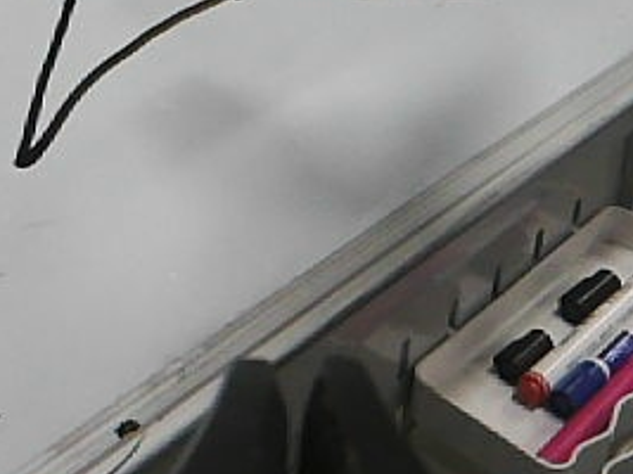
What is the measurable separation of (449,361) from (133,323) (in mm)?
272

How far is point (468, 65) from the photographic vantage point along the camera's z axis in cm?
46.7

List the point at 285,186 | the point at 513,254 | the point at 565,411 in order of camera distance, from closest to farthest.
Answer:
1. the point at 285,186
2. the point at 565,411
3. the point at 513,254

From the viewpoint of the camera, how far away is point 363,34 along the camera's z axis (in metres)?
0.440

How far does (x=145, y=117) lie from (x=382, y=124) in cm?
9.8

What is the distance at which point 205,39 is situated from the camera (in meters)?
0.398

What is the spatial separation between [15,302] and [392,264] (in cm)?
13.5

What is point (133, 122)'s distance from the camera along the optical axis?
37.2cm

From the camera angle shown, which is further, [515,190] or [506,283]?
[506,283]

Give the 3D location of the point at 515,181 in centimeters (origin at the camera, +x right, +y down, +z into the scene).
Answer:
(7.8, -2.2, 45.9)

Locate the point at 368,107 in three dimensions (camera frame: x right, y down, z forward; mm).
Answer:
(19, -48, 430)

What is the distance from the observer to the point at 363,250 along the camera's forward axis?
407mm

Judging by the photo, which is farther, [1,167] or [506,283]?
[506,283]

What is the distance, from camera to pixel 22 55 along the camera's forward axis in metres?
0.357

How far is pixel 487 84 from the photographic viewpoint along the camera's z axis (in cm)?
47.0

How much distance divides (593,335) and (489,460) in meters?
0.101

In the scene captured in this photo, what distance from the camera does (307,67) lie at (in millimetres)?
419

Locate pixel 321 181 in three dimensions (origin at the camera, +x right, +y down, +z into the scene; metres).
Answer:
(0.002, -0.019, 0.407)

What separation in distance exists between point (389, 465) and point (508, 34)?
0.414 metres

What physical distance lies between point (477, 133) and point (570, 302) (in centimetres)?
21.3

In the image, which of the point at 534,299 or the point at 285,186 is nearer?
the point at 285,186

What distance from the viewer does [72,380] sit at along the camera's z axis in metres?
0.336

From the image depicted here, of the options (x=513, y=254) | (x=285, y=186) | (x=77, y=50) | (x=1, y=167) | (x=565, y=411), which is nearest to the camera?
(x=1, y=167)
